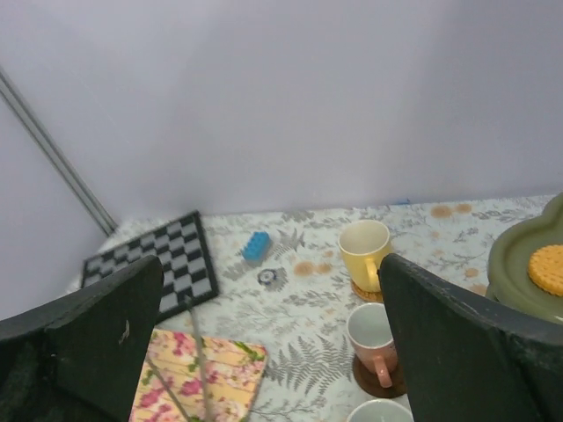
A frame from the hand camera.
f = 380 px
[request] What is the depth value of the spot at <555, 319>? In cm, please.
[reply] 26.8
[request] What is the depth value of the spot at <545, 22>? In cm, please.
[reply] 54.5
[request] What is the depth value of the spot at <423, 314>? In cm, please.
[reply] 10.7
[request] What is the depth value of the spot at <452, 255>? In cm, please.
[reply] 65.9
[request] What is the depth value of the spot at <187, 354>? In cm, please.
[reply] 64.8
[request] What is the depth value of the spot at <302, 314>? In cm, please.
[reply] 65.4
